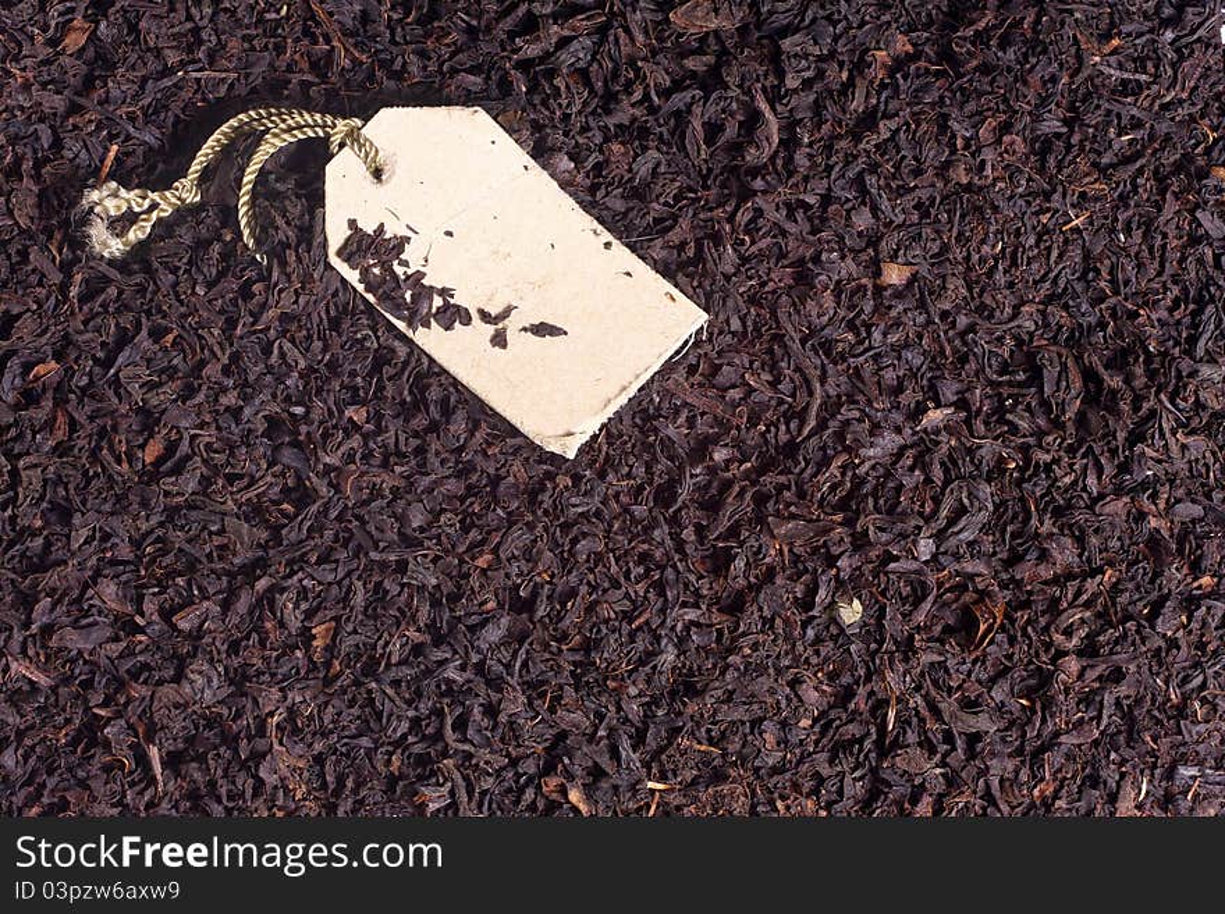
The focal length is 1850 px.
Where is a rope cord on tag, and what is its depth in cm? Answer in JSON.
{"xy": [206, 156], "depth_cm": 26.3}
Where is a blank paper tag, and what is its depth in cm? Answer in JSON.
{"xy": [501, 274], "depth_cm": 26.7}
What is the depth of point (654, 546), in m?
0.27
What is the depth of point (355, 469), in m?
0.26
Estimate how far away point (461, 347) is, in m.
0.27
